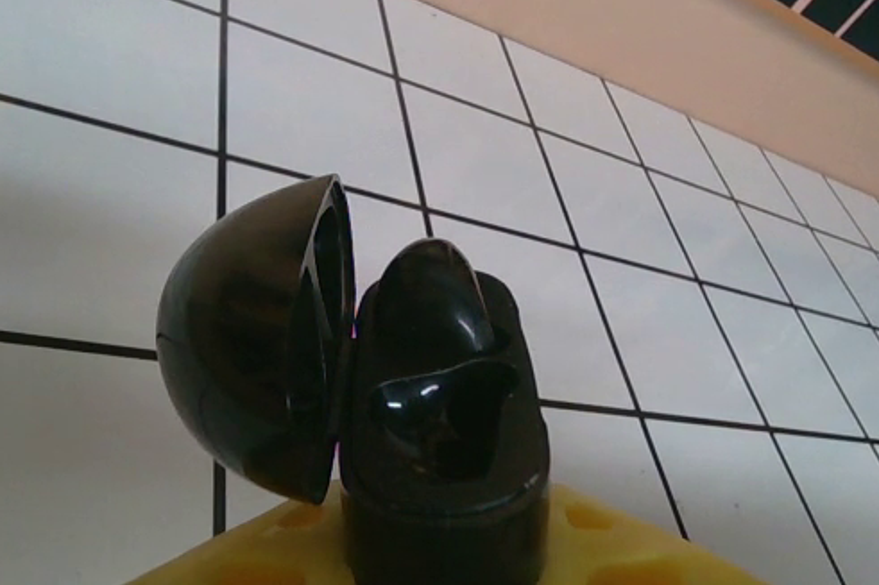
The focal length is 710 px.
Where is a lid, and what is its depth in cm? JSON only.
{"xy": [256, 303], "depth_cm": 6.4}
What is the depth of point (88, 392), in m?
0.210
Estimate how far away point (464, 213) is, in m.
0.360
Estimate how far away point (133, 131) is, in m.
0.281
